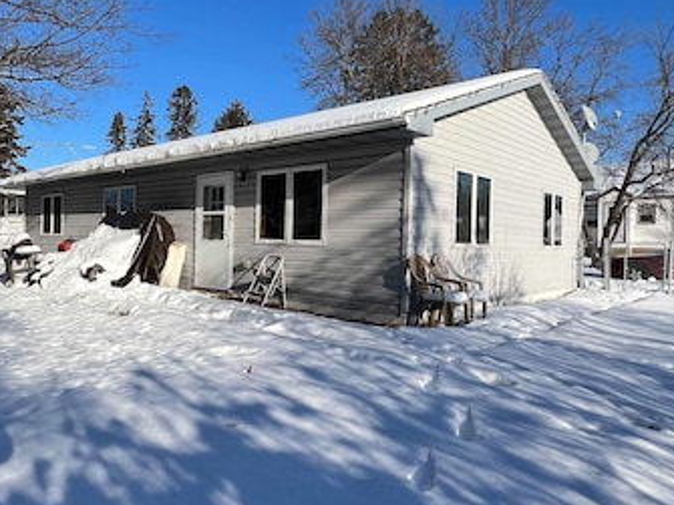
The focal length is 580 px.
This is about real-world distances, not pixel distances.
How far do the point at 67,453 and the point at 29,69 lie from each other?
6.26 meters

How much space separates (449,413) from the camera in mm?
4574

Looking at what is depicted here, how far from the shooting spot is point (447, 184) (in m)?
9.44

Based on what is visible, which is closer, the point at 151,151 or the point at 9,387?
the point at 9,387

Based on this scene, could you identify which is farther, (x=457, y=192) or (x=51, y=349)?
(x=457, y=192)

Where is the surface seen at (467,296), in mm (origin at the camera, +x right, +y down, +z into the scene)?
(1750, 608, 8657)

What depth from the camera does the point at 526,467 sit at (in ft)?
12.2

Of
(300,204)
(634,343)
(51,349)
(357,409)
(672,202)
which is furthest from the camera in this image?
(672,202)

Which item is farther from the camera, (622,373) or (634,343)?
(634,343)

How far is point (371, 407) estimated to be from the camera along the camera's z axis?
455 centimetres

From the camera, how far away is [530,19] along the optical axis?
82.4 ft

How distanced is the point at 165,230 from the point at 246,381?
719 centimetres

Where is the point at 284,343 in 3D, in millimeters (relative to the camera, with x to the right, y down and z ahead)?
(-643, 1038, 6756)

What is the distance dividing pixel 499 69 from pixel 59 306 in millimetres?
21602

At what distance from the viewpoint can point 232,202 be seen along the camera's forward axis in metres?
10.6

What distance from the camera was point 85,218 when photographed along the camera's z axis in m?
14.2

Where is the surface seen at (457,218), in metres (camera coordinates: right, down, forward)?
(1.84, -0.56, 9.80)

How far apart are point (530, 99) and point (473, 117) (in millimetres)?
2441

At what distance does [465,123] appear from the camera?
986cm

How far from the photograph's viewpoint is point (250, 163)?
1034 centimetres

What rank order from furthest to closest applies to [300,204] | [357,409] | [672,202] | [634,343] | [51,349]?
[672,202] > [300,204] > [634,343] > [51,349] > [357,409]

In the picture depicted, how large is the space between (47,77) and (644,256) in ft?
59.5

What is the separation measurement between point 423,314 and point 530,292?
4863mm
